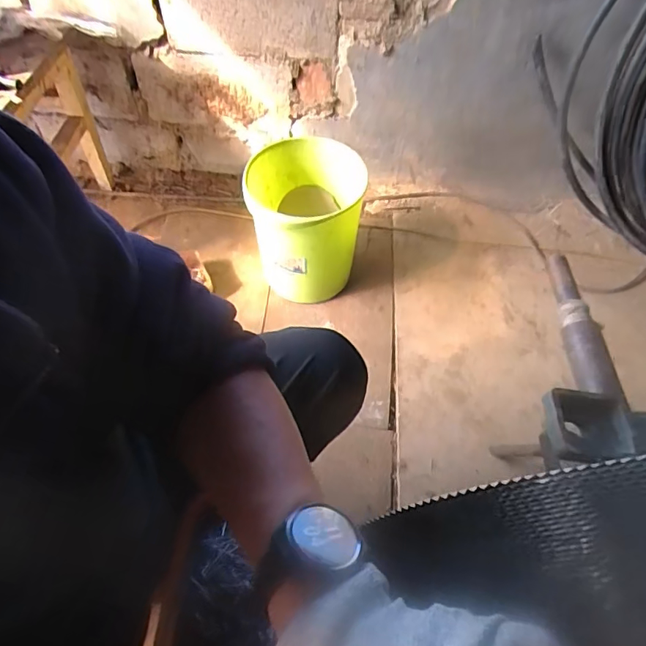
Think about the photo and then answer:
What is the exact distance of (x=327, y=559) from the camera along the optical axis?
0.280 m

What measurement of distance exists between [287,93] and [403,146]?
1.008ft

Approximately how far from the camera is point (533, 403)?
968 mm

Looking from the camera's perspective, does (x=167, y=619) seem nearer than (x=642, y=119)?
Yes

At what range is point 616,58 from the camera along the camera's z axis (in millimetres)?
987

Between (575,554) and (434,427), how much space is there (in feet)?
2.302

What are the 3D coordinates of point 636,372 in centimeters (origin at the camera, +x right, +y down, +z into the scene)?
(66.5, 10.5, 105.0)

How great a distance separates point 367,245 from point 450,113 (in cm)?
34.7

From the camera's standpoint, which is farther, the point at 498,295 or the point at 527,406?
the point at 498,295

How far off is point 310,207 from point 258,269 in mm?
195

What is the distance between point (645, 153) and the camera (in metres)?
1.046

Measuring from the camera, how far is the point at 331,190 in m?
1.062

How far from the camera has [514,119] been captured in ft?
3.622

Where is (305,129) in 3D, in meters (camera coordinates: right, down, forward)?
(-0.043, -0.461, 1.175)

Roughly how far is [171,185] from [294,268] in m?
0.479

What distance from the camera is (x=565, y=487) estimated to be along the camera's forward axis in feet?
0.943

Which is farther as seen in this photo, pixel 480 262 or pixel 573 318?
pixel 480 262

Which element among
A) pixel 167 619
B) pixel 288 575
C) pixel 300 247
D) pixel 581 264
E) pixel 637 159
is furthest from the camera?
pixel 581 264

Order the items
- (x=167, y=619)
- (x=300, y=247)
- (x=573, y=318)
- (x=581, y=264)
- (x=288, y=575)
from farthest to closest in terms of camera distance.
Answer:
(x=581, y=264) → (x=300, y=247) → (x=573, y=318) → (x=167, y=619) → (x=288, y=575)

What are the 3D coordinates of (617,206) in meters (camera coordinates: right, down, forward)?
(0.685, -0.271, 1.148)

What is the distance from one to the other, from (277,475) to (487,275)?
3.153ft

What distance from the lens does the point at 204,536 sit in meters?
0.484

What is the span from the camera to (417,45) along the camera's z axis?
0.985m
